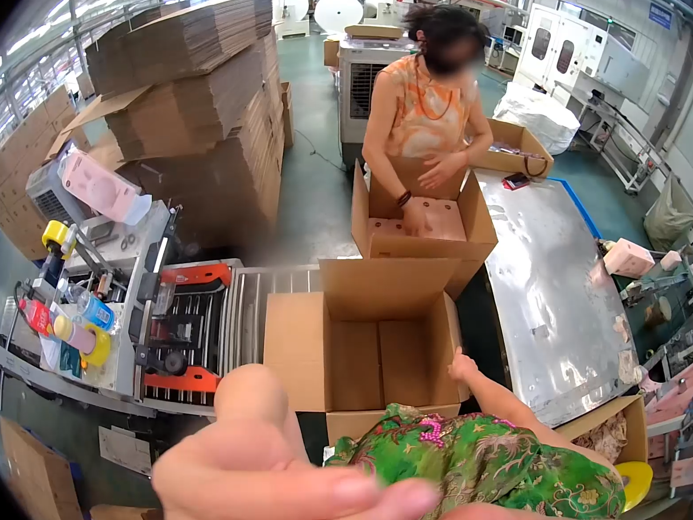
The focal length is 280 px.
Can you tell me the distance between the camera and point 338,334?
0.997 meters

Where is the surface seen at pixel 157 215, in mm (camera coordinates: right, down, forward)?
(-689, -159, 815)

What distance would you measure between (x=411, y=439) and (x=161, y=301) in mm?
859

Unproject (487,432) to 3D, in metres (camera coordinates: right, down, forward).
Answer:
(0.160, 0.200, 0.239)

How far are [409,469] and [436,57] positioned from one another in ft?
3.082

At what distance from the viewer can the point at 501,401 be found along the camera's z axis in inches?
16.54

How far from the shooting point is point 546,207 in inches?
41.01

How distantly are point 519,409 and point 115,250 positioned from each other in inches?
49.44

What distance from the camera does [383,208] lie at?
3.559ft

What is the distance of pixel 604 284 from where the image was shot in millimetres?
772

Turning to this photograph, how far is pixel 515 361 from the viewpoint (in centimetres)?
65.4

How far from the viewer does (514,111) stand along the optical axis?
8.108 feet

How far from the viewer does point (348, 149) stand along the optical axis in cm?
213.2

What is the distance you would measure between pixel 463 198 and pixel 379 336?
1.993ft

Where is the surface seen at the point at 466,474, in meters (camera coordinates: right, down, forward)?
(0.115, 0.212, 0.189)

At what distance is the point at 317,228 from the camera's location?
188.7cm
